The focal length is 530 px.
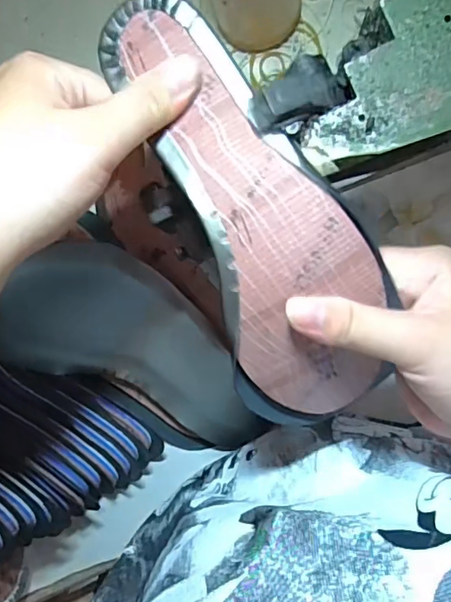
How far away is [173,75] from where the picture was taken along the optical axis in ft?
0.729

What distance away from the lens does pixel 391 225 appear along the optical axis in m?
0.402

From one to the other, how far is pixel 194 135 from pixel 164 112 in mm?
16

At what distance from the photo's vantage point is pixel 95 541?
441mm

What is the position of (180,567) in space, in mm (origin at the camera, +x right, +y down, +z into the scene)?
(-23, 134, 263)

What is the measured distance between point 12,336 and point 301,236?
0.700 feet

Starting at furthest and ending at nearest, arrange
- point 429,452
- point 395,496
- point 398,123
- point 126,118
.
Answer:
point 429,452 → point 395,496 → point 398,123 → point 126,118

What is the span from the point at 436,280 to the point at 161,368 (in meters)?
0.228

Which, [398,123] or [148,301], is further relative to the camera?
[148,301]

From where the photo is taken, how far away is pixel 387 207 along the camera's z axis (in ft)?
1.291

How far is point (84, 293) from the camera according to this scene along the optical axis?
0.359 meters

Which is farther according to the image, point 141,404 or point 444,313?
point 141,404

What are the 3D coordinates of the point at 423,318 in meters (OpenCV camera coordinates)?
(0.084, 0.007, 0.222)

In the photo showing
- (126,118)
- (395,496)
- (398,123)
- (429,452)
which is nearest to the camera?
(126,118)

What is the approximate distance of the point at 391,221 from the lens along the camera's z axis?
0.401 meters

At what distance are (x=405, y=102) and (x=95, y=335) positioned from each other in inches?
9.84

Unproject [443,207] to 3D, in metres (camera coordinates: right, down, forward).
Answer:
(0.161, -0.069, 0.389)

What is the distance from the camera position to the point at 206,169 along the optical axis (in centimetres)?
23.1

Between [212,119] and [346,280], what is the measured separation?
92mm

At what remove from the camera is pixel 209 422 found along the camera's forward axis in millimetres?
419

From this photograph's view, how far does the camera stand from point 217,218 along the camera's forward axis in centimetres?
23.1

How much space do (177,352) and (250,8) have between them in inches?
10.06
